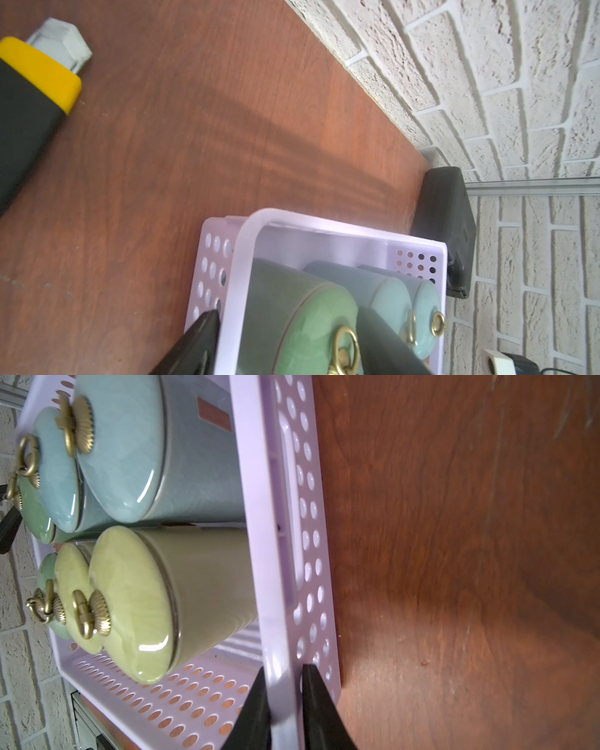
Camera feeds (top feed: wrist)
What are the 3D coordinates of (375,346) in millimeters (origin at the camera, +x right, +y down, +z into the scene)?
(27, 54, 79)

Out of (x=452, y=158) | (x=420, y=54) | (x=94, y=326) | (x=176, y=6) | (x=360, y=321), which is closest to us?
(x=360, y=321)

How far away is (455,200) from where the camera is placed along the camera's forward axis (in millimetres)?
446

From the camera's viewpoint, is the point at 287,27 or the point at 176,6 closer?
the point at 176,6

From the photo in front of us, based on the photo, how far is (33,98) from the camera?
0.100 m

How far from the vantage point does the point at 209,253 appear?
0.460 ft

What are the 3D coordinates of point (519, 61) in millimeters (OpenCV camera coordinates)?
(276, -149, 291)

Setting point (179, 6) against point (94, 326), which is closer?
point (94, 326)

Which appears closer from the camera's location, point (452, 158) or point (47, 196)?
point (47, 196)

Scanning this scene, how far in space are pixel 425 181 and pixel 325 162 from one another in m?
0.328

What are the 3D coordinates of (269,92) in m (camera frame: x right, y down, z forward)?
(-0.030, -0.087, 0.216)

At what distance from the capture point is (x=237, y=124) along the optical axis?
190 millimetres

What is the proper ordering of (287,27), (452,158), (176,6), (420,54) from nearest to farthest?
(176,6) < (287,27) < (420,54) < (452,158)

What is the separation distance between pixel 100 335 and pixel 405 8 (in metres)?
0.374

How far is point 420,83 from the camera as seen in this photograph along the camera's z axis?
34.5 cm

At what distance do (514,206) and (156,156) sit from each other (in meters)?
0.830

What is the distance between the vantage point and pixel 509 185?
2.021ft

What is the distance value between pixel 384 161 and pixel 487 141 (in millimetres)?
257

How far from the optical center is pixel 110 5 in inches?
5.14

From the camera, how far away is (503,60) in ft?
0.957

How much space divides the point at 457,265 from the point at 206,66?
55.0 centimetres

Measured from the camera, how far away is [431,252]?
30.7 centimetres

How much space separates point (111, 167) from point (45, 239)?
4.6 cm
